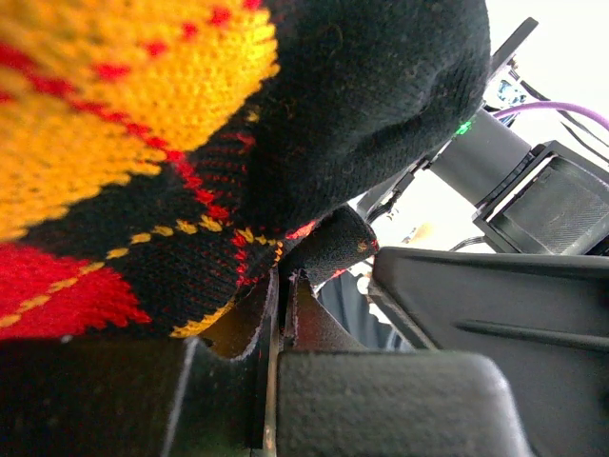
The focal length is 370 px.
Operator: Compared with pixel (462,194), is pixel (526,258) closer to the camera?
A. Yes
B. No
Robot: A.
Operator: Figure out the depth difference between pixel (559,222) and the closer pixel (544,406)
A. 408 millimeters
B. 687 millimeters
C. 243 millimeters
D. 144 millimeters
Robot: D.
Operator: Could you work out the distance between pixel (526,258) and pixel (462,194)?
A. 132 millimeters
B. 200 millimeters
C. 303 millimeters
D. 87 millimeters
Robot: B.
